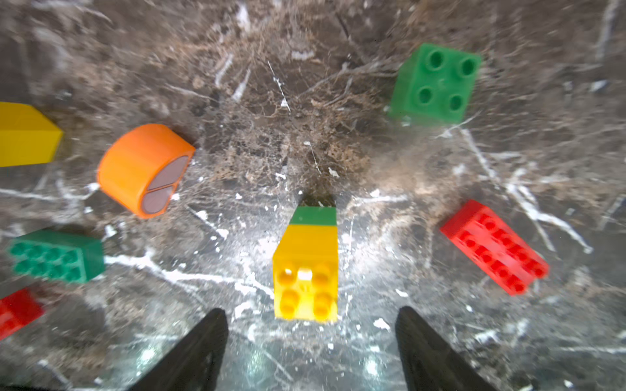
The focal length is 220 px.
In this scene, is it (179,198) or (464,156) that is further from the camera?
(179,198)

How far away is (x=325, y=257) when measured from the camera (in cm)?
10.4

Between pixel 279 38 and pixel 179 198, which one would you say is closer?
pixel 279 38

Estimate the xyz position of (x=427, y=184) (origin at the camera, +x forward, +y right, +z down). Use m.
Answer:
(0.166, 0.087, -0.007)

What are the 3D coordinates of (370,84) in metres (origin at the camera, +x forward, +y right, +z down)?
(0.154, 0.041, -0.072)

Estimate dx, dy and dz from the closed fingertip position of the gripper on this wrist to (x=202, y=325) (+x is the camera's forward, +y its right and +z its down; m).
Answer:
(-0.015, -0.041, -0.006)

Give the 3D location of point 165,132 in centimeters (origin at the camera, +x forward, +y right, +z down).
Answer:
(16.3, -10.9, -4.3)

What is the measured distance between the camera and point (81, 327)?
23.0 cm

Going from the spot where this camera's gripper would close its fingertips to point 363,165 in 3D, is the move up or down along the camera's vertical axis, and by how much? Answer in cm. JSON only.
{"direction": "up", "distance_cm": 7.1}

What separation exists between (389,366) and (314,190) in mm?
173

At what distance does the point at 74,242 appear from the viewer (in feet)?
0.63

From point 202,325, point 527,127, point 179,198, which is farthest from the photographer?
point 179,198

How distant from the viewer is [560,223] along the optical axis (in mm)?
164

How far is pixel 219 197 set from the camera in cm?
18.3

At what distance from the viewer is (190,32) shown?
156mm

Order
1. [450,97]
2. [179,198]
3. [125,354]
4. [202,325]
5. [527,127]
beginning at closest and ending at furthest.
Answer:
[202,325] → [450,97] → [527,127] → [179,198] → [125,354]

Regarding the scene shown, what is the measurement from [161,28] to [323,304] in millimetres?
203

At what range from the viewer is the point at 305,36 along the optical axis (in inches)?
5.92

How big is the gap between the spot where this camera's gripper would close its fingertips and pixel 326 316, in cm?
1.2

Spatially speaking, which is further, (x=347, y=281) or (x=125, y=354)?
(x=125, y=354)

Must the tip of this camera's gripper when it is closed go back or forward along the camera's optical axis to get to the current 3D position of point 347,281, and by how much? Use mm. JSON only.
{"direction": "forward", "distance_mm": 95}

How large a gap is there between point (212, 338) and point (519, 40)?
9.04 inches

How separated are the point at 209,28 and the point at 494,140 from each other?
0.21 metres

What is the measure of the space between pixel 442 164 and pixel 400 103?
6.2cm

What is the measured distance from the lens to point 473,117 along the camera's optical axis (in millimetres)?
153

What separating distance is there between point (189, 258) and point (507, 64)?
0.917 ft

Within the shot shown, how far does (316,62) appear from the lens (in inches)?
6.04
